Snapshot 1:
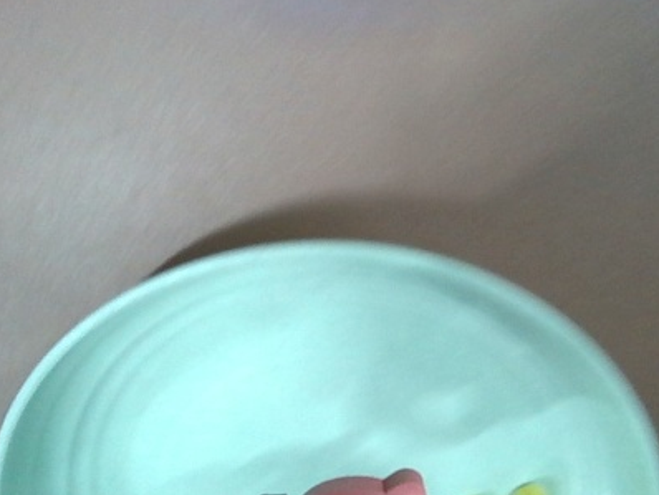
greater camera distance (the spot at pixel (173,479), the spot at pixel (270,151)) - The spot at pixel (173,479).
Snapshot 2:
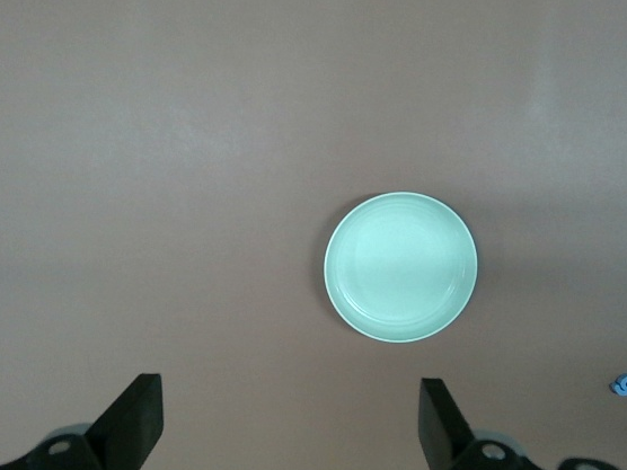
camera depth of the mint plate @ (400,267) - 58.7 cm.
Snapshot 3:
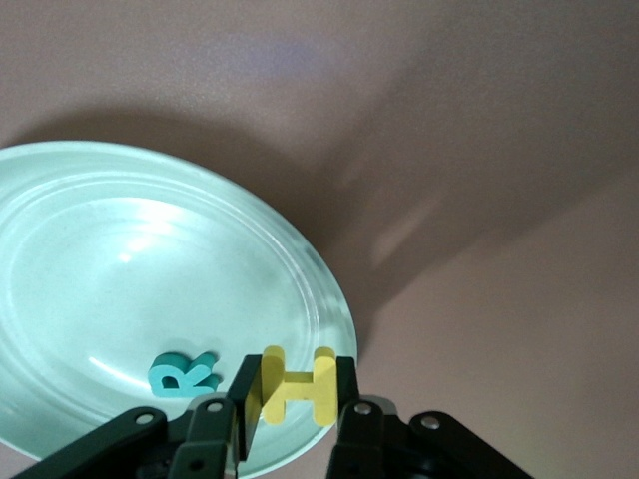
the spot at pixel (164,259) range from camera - 17.6 cm.
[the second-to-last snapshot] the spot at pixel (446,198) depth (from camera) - 57.9 cm.
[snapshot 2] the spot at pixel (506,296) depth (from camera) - 59.7 cm.
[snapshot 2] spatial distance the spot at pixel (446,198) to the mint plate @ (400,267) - 10.9 cm.
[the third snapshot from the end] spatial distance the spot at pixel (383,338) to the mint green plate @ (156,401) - 7.3 cm.
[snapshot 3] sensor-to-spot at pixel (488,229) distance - 17.3 cm.
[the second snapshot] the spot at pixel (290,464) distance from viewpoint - 63.3 cm.
